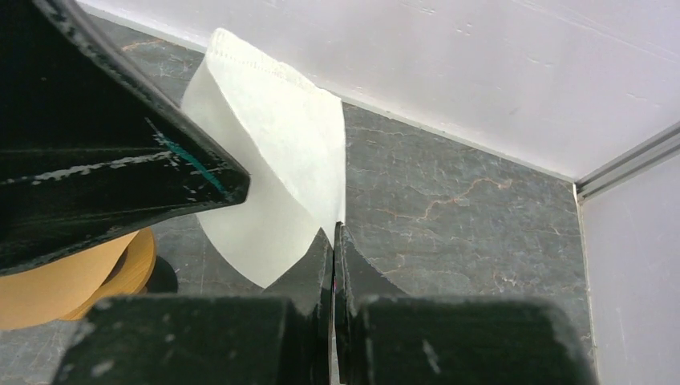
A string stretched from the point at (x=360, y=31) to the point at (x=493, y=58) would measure 19.8cm.
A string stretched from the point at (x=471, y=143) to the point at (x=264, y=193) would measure 56.5cm.
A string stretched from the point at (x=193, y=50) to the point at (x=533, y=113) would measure 57.6cm.
